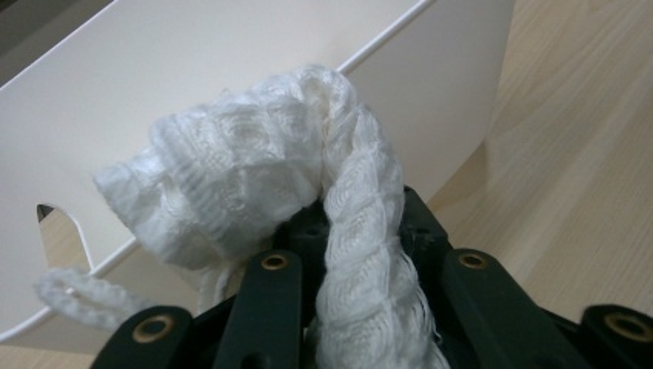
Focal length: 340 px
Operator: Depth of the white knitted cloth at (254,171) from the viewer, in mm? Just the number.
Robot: 75
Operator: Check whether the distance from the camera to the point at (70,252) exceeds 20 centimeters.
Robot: yes
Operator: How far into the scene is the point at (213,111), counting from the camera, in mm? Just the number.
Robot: 77
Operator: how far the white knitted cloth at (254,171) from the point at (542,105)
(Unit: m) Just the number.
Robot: 0.241
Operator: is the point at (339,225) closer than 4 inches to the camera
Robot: yes
